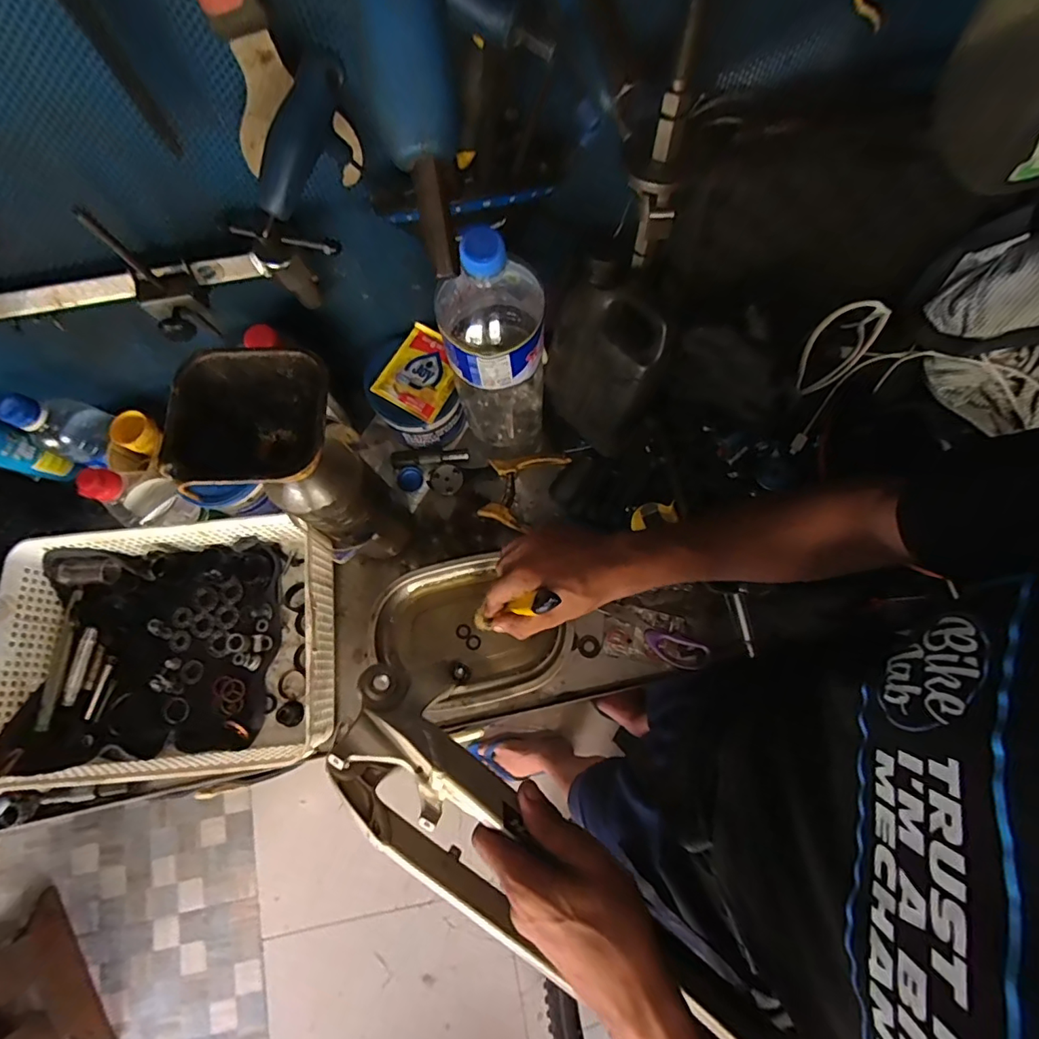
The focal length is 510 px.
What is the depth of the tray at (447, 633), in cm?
57.0
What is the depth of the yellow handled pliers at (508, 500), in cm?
61.8
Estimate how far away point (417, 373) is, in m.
0.554
